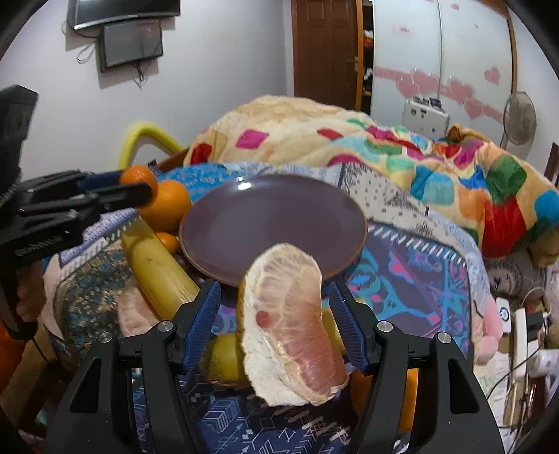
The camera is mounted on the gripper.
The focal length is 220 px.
Distance of the plate seen at (273,224) from the lens? No need to be exact. If something is missing from the image, reply unknown.
Answer:
About 237 millimeters
does pixel (241,156) sit further than 1000 millimeters away from the lens
Answer:
No
what is distance of the pomelo segment seen at (288,321) to the camera
No need to be exact. If something is missing from the image, reply unknown.
Answer:
About 99 millimeters
Find the yellow sugarcane-like stick. Give the pixel, then the depth in millimeters. If something is missing from the image, reply unknown.
Answer:
(157,269), 140 millimeters
Tell me how far into the scene pixel (306,412) sits, measured from the camera. No need to be exact.
Answer:
About 98 millimeters
